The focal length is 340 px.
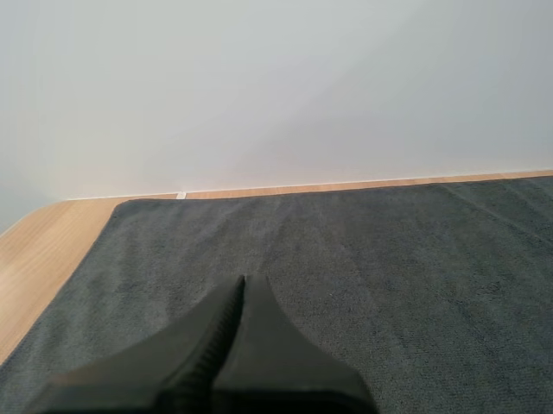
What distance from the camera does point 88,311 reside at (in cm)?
29.9

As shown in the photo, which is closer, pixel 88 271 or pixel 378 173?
pixel 88 271

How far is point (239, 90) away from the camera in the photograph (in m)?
0.423

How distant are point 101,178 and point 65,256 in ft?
0.485

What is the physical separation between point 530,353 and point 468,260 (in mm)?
103

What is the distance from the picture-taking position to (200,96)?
426 millimetres

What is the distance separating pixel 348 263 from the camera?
1.094 feet

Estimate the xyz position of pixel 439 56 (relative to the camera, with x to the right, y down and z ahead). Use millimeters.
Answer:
(191, -182, 407)

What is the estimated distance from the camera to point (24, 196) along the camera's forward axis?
1.641 feet

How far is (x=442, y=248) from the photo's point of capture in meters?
0.346

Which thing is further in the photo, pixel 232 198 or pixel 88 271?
pixel 232 198

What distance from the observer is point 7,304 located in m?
0.318

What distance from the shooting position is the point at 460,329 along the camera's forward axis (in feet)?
0.847

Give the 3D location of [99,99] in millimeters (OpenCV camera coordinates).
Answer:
(-233, -135, 424)

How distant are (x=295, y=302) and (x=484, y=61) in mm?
373

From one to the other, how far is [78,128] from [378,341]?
44.6cm

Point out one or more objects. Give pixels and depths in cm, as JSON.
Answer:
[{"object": "towel", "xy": [397, 276], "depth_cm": 31.3}]
